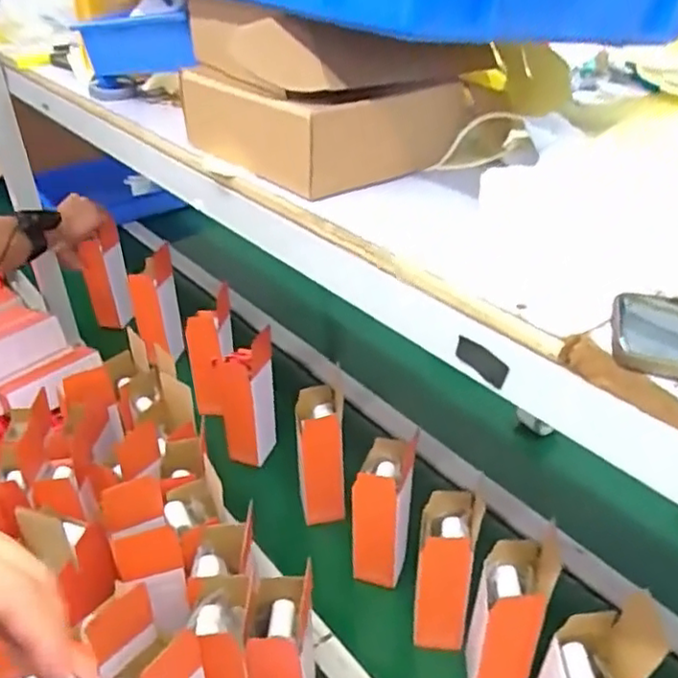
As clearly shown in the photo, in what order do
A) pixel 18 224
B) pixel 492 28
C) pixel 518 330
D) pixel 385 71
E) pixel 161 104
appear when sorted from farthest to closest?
pixel 18 224
pixel 161 104
pixel 385 71
pixel 492 28
pixel 518 330

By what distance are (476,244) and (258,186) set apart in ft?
0.618

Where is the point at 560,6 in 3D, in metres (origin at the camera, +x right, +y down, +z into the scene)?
(0.150, -0.225, 0.463)

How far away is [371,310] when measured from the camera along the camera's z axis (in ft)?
1.648

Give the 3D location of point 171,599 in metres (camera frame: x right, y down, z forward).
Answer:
(-0.179, 0.278, 0.690)

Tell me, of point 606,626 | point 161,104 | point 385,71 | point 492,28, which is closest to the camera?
point 492,28

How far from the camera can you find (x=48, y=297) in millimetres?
1302

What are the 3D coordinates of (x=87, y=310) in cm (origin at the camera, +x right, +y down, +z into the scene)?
(-51.1, -5.8, 132.7)

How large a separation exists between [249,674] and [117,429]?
1.160 ft

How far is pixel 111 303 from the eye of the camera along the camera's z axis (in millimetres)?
1314

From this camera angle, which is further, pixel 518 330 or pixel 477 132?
pixel 477 132

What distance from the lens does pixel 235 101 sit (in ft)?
1.823

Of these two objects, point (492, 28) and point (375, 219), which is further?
point (375, 219)

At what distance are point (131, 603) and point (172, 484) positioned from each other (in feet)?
0.541

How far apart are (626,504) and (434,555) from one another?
45.5 cm

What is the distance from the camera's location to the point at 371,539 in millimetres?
808

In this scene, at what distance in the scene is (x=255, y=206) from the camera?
0.573 meters

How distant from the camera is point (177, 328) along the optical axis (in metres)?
1.368

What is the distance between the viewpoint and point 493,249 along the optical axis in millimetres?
574

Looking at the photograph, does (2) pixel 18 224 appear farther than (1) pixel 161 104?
Yes

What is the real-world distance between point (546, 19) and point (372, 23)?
0.443 feet

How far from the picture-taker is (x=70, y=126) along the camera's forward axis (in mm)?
882

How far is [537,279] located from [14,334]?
37.21 inches
